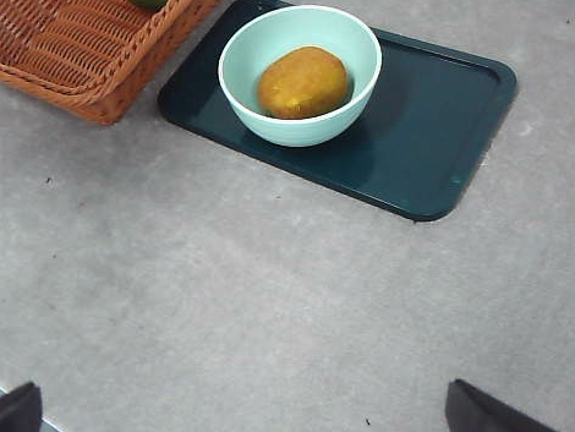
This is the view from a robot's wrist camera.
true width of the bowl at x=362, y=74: 0.12m.
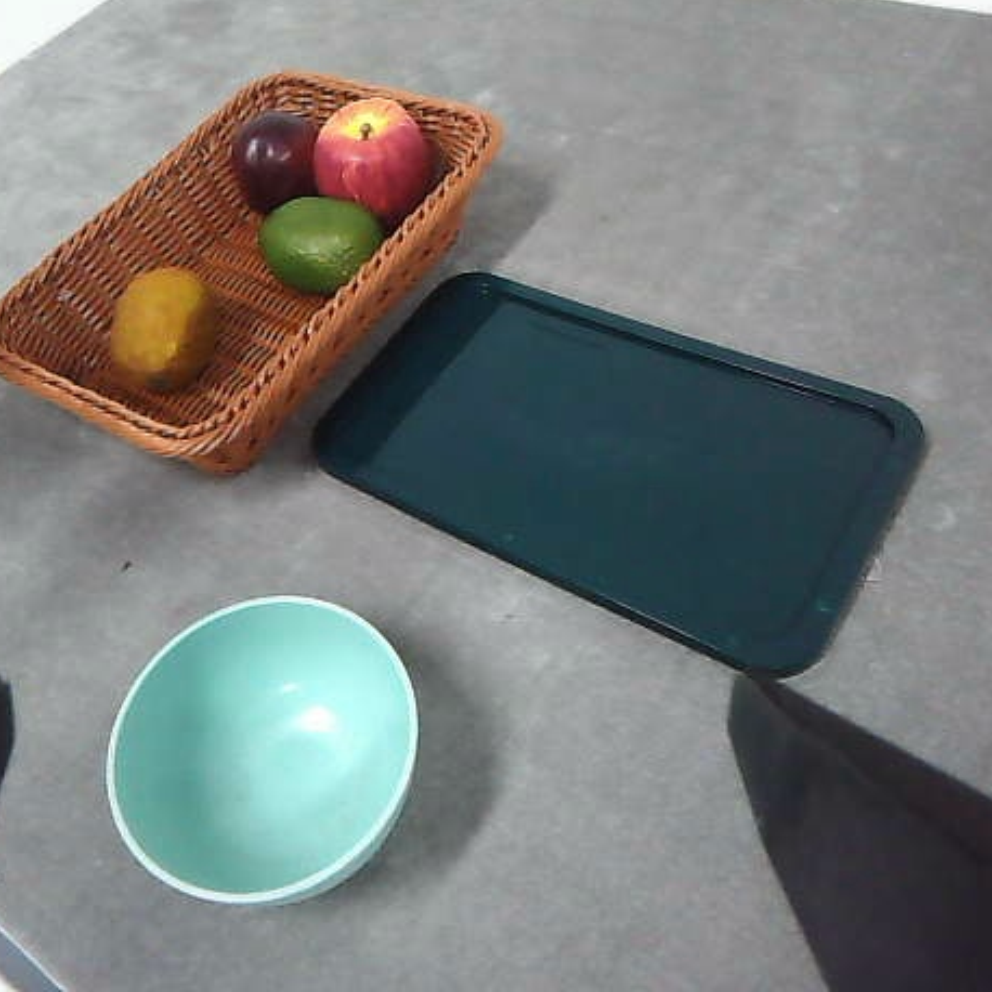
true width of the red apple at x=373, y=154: 0.07m.
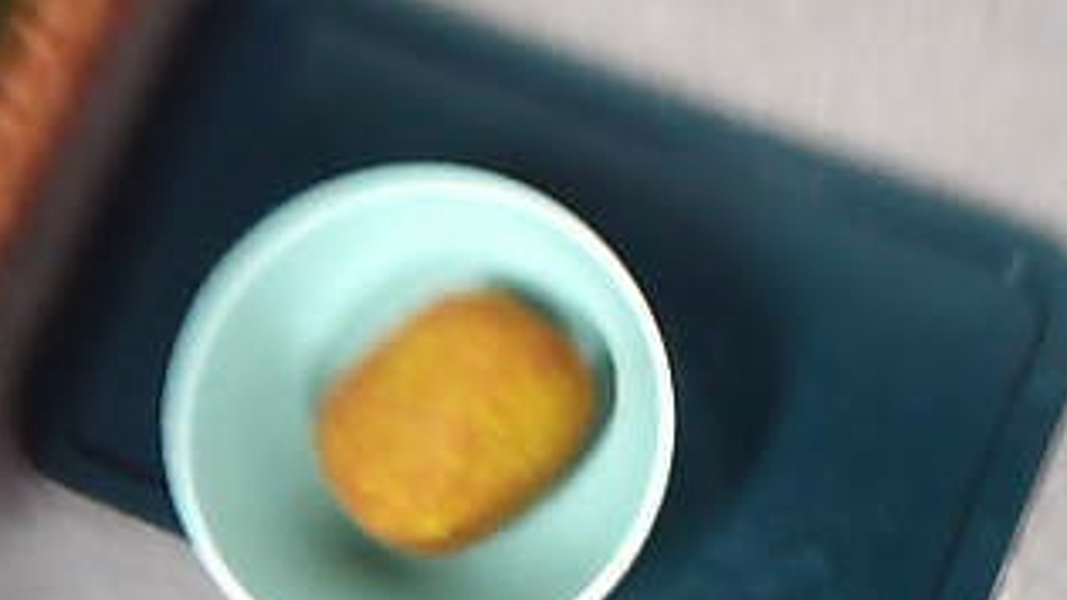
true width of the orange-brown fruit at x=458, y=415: 0.07m.
